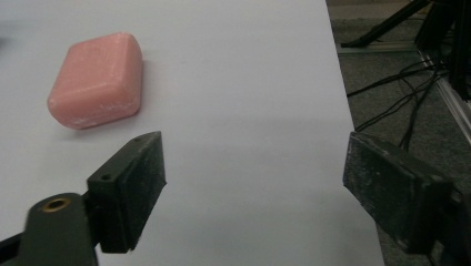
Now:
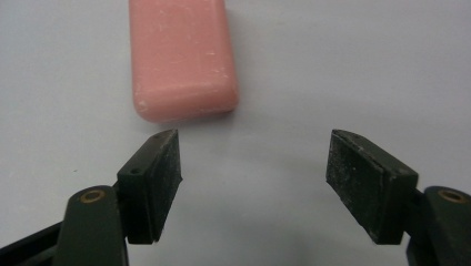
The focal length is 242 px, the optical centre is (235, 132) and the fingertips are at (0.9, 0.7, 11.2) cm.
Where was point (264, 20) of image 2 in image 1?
[171, 62]
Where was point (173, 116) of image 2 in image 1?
[80, 116]
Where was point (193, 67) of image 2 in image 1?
[96, 75]
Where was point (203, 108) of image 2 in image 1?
[103, 104]
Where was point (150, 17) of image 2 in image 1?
[77, 54]
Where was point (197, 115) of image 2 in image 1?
[101, 114]
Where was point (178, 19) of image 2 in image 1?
[95, 53]
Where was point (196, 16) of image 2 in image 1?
[107, 50]
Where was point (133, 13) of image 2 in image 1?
[67, 55]
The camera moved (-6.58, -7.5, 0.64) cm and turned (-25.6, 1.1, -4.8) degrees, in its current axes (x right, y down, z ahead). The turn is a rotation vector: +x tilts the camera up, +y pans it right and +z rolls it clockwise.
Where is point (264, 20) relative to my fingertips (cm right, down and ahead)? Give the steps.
In image 1: (171, 62)
Lens distortion: small
With the camera's turn undone = (171, 62) rotated by (25.6, -1.1, 4.8) degrees = (160, -93)
Disparity in y = -93 − 20 = -113 px
Pixels from centre = -93 − 132 = -225 px
Depth = (focal length × move down − pixels from centre × move ahead) / disparity = (242 × (-7.5) − (-225) × 0.64) / (-113) = (-1815 − (-144)) / (-113) = -1671 / (-113) = 14.8 cm
Right of the camera = (x − centre x) × depth / focal length = (264 − 235) × 14.8 / 242 = 1.8 cm
Down from the camera = (y − centre y) × depth / focal length = (20 − 132) × 14.8 / 242 = -6.8 cm
Offset = (right, down, depth) − fingertips = (1.8, -6.8, 14.8) − (0.9, 0.7, 11.2) = (0.9, -7.5, 3.6) cm
Between the fingers? no
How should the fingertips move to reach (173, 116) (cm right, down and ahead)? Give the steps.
In image 1: (80, 116)
Lens distortion: small
With the camera's turn undone = (80, 116) rotated by (25.6, -1.1, 4.8) degrees = (55, -22)
Disparity in y = -22 − 116 = -138 px
Pixels from centre = -22 − 132 = -154 px
Depth = (focal length × move down − pixels from centre × move ahead) / disparity = (242 × (-7.5) − (-154) × 0.64) / (-138) = (-1815 − (-98.56)) / (-138) = -1716.44 / (-138) = 12.4 cm
Right of the camera = (x − centre x) × depth / focal length = (173 − 235) × 12.4 / 242 = -3.2 cm
Down from the camera = (y − centre y) × depth / focal length = (116 − 132) × 12.4 / 242 = -0.8 cm
Offset = (right, down, depth) − fingertips = (-3.2, -0.8, 12.4) − (0.9, 0.7, 11.2) = (-4.1, -1.5, 1.2) cm
Between the fingers? no
